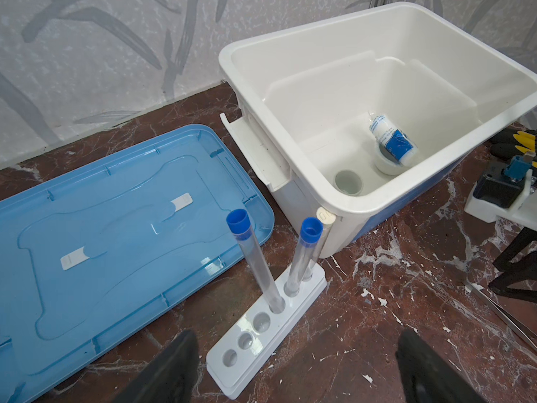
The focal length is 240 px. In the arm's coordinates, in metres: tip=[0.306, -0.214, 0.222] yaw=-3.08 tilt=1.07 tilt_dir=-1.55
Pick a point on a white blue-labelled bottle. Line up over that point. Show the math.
White blue-labelled bottle: pixel (384, 131)
Spot straight below the gripper: (282, 370)
Error right in the image ≈ 0.149 m
Error up in the image ≈ 0.292 m
Image right, in the arm's axes = (cos(yaw), sin(yaw)) = (cos(-3.08), sin(-3.08)) = (-0.998, -0.062)
Image up, in the arm's axes = (-sin(yaw), cos(yaw)) = (0.062, -0.998)
Move = error right * image right + error up * image up = 0.149 * (-0.998, -0.062) + 0.292 * (0.062, -0.998) = (-0.131, -0.301) m
New position = tip + move = (0.306, -0.214) + (-0.131, -0.301) = (0.175, -0.515) m
Distance to move = sqrt((-0.131)^2 + (-0.301)^2) = 0.328 m
Lined up before the move (within 0.02 m)? 0.328 >= 0.02, so no
